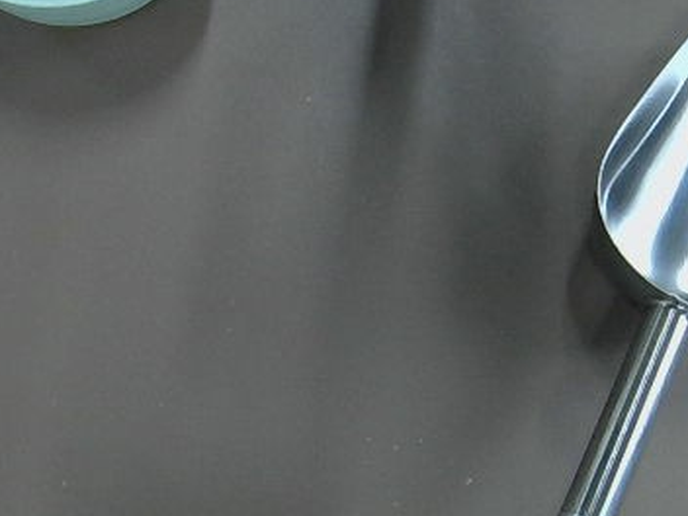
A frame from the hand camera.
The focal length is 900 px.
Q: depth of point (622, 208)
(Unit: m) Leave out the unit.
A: 0.371
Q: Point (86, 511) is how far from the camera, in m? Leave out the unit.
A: 0.374
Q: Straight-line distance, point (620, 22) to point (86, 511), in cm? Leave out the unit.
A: 32.5
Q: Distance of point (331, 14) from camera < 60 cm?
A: Yes.
